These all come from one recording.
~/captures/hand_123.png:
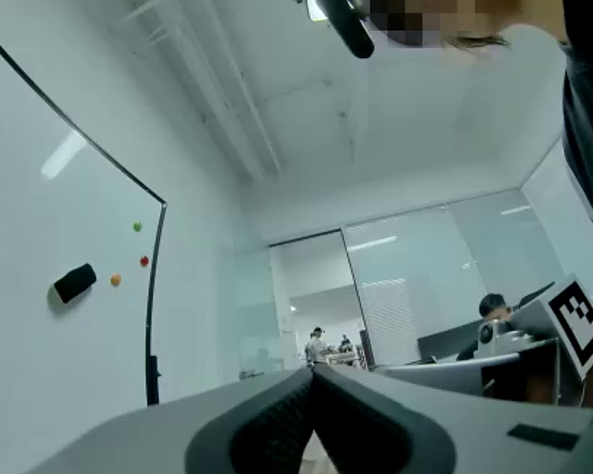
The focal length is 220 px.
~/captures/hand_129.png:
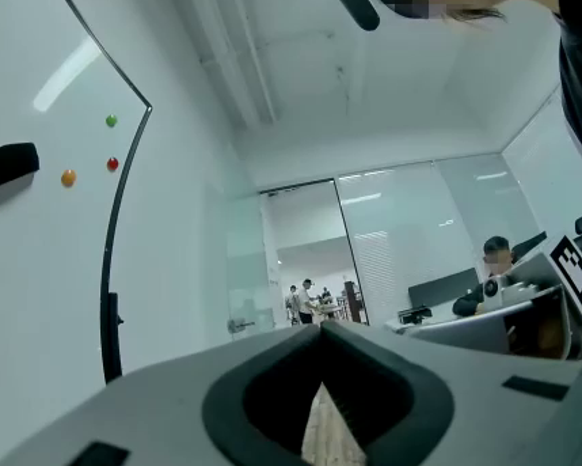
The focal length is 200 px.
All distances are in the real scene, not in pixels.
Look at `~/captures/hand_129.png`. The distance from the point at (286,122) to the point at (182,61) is 4.4 feet.
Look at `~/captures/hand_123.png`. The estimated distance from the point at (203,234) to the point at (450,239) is 7.5 feet.
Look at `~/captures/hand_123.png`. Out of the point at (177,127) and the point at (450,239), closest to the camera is the point at (177,127).
